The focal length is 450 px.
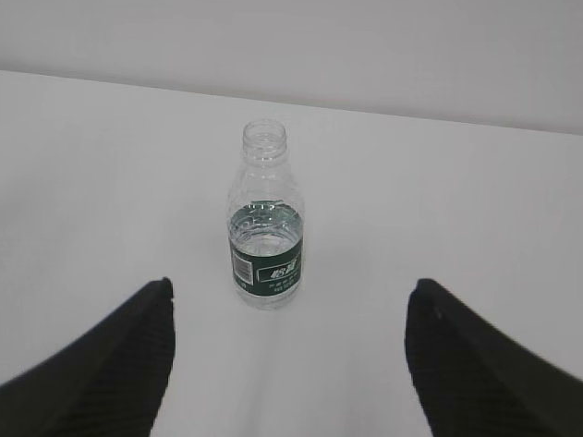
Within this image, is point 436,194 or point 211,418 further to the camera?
point 436,194

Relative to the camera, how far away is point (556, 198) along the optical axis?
0.503 m

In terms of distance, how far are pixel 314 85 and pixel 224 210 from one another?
244mm

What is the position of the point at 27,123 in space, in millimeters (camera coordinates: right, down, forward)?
(-334, -121, 574)

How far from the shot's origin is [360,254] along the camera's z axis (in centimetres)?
44.4

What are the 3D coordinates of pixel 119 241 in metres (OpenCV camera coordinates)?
(-0.169, 0.022, 0.449)

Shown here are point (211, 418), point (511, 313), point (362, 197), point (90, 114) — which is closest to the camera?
point (211, 418)

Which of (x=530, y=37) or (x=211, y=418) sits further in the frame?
(x=530, y=37)

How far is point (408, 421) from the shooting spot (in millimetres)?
339

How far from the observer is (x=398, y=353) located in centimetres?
37.6

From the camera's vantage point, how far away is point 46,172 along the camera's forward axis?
0.514 meters

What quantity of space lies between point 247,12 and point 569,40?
379 mm

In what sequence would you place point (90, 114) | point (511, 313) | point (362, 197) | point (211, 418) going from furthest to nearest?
point (90, 114) → point (362, 197) → point (511, 313) → point (211, 418)

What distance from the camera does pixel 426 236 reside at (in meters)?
0.461

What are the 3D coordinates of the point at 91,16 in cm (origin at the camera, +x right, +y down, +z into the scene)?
(-26.6, -26.9, 59.8)

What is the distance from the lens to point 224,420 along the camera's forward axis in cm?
33.7

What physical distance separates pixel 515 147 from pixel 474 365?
55.0cm

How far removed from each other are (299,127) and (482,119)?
25.0 centimetres

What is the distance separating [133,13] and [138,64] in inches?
2.97

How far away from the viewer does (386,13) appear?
52.6 cm

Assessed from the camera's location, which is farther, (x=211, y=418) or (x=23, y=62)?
(x=23, y=62)

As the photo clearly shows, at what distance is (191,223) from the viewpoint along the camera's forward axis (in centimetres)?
46.8

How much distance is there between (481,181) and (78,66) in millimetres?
577
